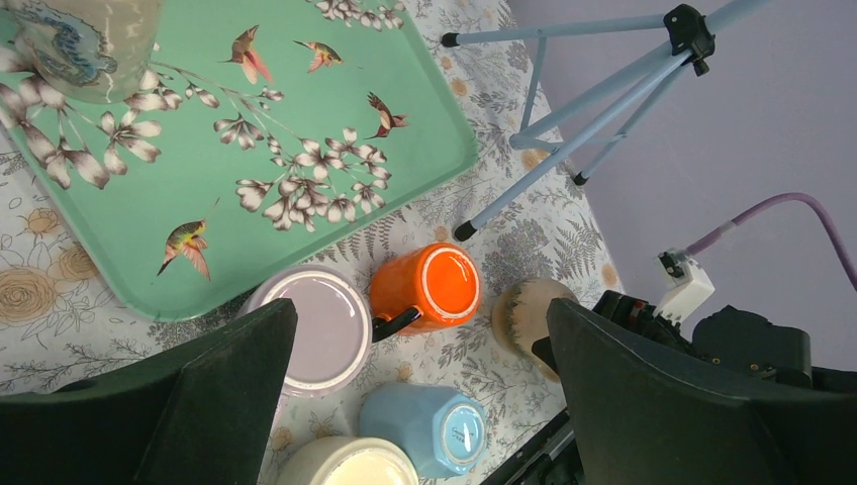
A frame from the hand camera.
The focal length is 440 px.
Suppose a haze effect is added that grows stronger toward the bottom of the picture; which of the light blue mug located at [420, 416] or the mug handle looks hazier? the light blue mug
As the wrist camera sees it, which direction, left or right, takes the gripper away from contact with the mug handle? right
